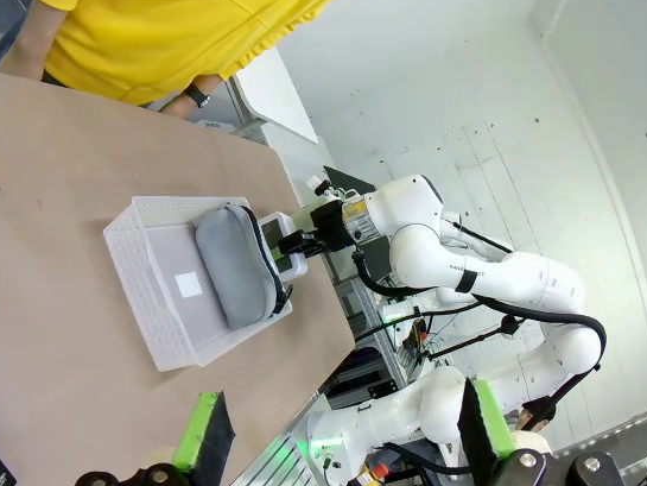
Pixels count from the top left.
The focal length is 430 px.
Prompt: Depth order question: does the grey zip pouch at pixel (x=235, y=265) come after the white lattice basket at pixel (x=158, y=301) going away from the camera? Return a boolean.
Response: true

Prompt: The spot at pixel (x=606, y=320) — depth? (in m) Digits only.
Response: 2.52

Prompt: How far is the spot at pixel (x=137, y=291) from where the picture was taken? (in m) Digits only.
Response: 0.48

